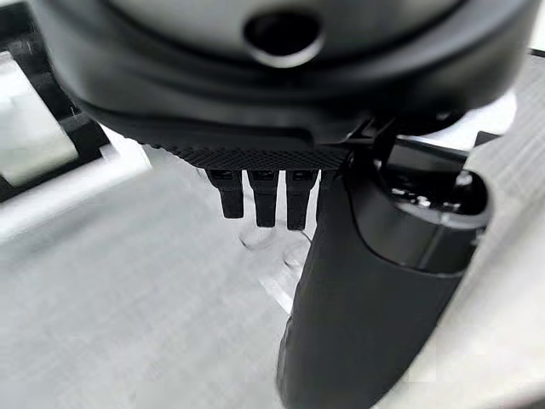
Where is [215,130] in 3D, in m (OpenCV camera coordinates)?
(-0.016, -0.020, 0.061)

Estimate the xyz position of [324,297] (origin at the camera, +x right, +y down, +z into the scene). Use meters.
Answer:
(0.011, 0.023, 0.073)

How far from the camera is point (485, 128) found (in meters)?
0.062

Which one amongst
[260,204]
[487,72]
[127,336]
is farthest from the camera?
[127,336]

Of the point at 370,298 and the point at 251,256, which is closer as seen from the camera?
the point at 370,298

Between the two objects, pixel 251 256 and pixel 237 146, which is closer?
pixel 237 146

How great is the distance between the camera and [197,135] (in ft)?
0.207

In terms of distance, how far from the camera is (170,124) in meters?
0.060

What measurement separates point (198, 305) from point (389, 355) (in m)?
0.843

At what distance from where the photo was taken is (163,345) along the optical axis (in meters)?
0.753

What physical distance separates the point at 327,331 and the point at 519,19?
9.6 cm

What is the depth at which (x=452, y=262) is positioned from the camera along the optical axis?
0.055 m

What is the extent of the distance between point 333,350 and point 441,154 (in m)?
0.063

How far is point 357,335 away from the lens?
7.2 cm

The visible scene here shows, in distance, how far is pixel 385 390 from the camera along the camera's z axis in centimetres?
8.1

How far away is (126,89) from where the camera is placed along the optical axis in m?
0.058

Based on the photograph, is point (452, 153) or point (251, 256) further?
point (251, 256)

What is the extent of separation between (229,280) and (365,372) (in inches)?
32.95

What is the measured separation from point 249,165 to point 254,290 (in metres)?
0.802

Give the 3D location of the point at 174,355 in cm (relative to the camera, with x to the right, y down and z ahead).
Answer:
(-30.8, 39.4, 73.3)

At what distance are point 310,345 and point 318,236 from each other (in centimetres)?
3.8

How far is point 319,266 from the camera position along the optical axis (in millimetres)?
72

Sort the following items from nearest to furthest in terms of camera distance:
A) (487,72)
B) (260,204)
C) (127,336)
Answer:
(487,72) → (260,204) → (127,336)
